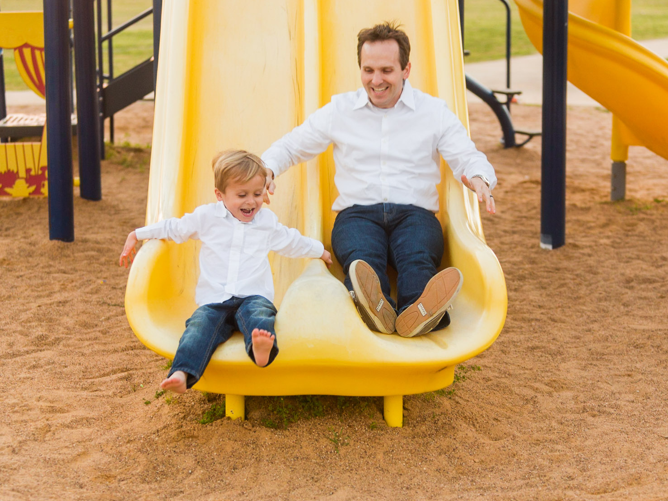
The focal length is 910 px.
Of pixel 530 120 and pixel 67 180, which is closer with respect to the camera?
pixel 67 180

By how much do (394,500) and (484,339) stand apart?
2.21 ft

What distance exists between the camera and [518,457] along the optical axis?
3.37 m

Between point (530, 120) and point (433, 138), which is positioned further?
point (530, 120)

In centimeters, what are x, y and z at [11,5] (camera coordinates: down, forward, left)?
(-583, 2200, 765)

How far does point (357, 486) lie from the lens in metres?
3.14

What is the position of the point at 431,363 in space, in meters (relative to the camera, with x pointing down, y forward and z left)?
(0.40, 3.21, -0.34)

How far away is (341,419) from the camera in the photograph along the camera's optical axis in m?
3.61

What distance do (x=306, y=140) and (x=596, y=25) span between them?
3636mm

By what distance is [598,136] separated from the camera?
10.7 m

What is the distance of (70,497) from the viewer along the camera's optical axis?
3.02m

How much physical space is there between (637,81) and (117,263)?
3.95 m

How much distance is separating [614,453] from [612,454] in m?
0.02

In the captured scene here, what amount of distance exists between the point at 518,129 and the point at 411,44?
6217mm

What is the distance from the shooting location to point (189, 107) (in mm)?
4598

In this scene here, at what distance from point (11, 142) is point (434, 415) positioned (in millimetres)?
6788

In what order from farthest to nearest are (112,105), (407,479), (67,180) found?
(112,105) → (67,180) → (407,479)

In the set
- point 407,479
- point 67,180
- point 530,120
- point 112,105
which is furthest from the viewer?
point 530,120

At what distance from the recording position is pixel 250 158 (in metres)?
3.43

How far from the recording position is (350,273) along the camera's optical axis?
3.34 m

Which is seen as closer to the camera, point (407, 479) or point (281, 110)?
point (407, 479)

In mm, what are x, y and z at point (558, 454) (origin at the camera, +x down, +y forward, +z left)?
(764, 3384, -838)

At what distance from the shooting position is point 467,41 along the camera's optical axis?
2009 cm
